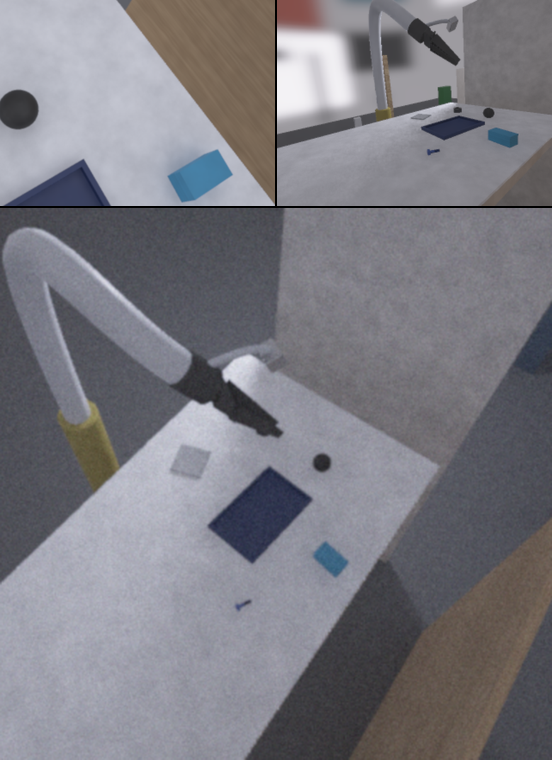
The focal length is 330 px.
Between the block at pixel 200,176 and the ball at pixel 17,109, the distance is 21.9 centimetres.
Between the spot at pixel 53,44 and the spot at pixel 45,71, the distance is 4.1 centimetres.
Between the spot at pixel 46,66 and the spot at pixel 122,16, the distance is 14.1 centimetres.
